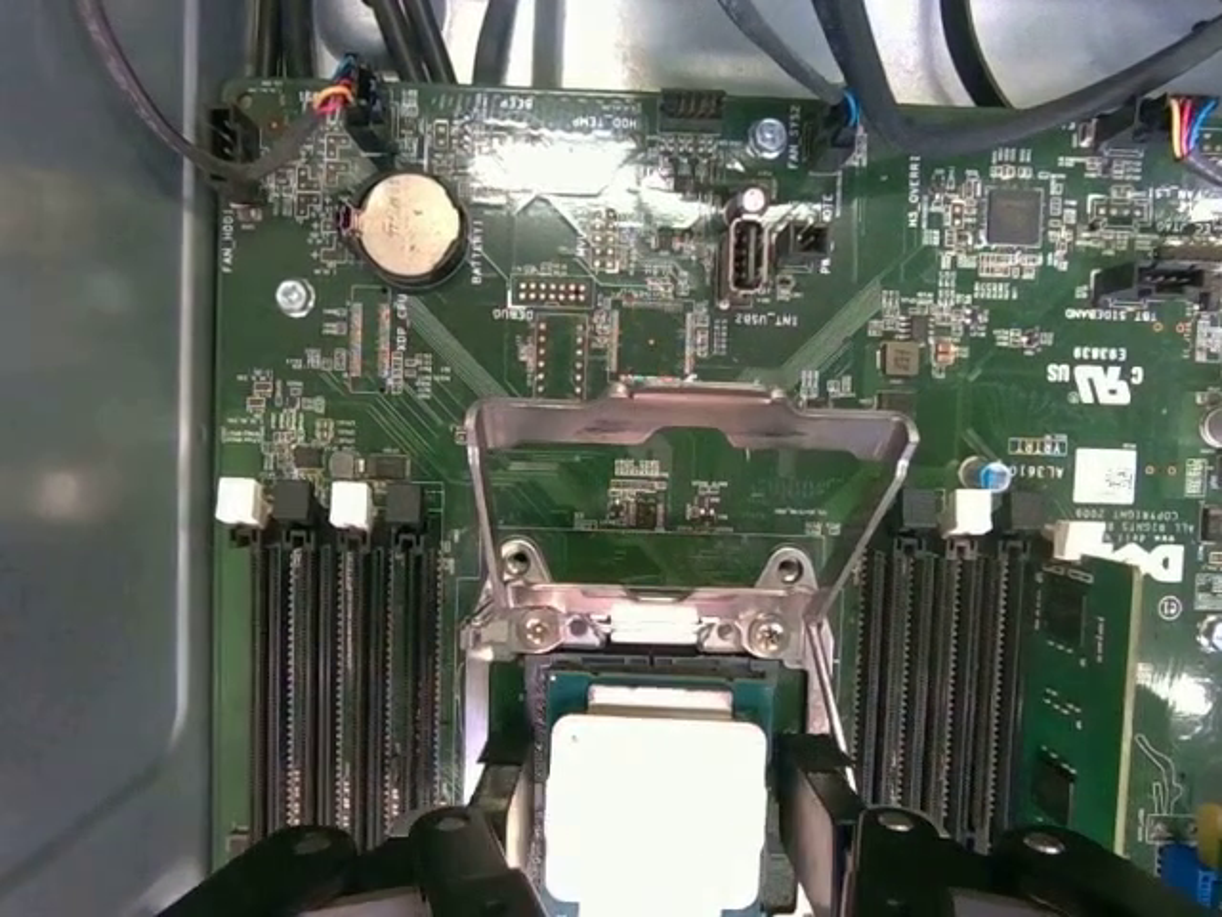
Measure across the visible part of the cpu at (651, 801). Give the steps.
Actual size ≈ 4.2 cm
Endpoints: (544, 799), (766, 804)
Size in pixels = √((766 - 544)² + (804 - 799)²) = 222 px
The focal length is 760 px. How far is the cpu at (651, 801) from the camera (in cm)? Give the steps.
Depth = focal length × actual size / size in pixels = 760 × 4.2 / 222 = 14.4 cm
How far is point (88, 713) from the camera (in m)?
0.12
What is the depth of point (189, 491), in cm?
14.9
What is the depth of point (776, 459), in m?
0.16
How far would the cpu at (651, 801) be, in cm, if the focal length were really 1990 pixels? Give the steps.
Depth = focal length × actual size / size in pixels = 1990 × 4.2 / 222 = 37.6 cm
